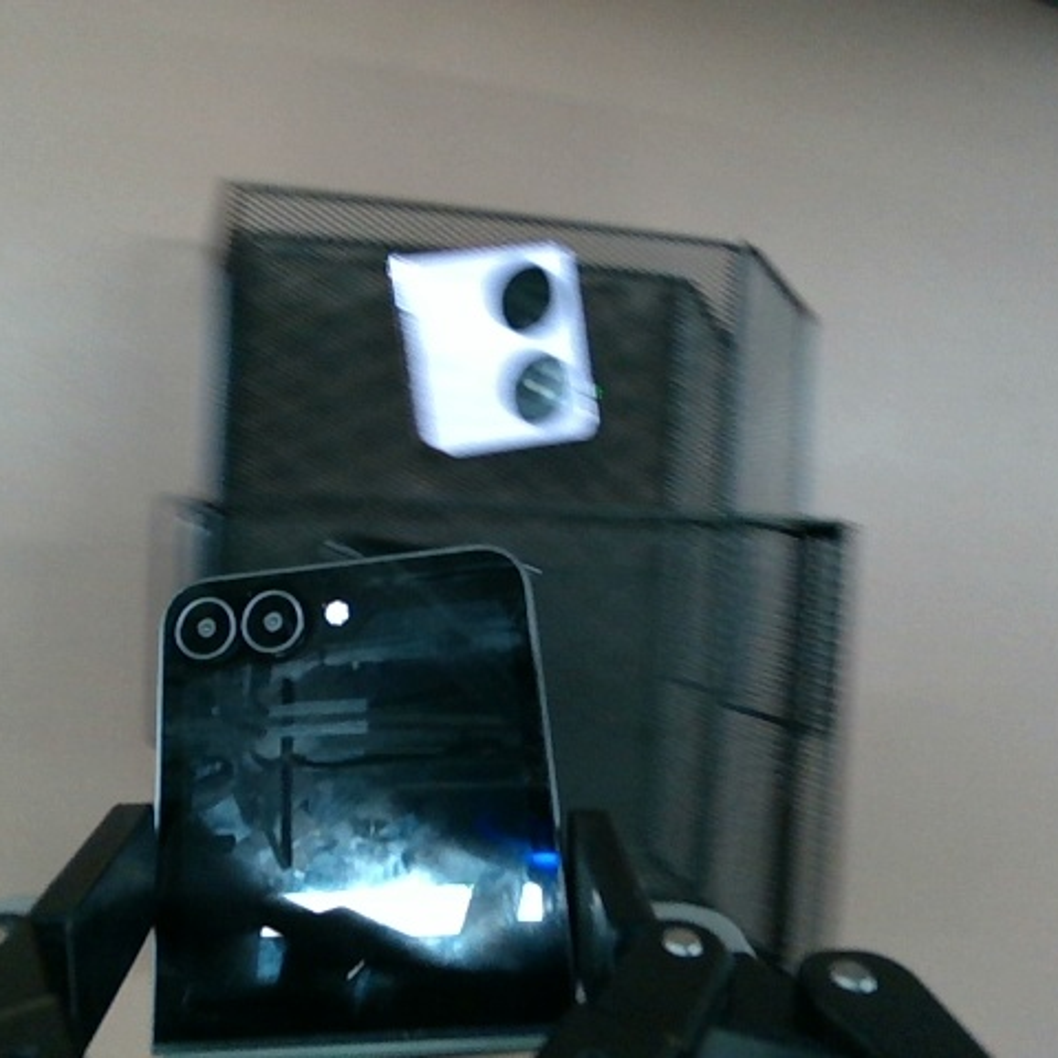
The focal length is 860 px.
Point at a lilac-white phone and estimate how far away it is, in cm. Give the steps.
Position in the image: (490, 349)
Edges: (478, 249), (510, 449)
Span in the image = sqrt((510 - 478)**2 + (449 - 249)**2) = 203 px
Real span ~ 8.7 cm
Distance = focal length * real span / span in the image = 860 * 8.7 / 203 = 36.9 cm
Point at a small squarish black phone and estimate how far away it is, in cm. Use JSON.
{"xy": [353, 772], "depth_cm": 15.3}
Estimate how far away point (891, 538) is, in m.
0.507
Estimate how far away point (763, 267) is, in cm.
39.7
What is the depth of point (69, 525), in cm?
41.8
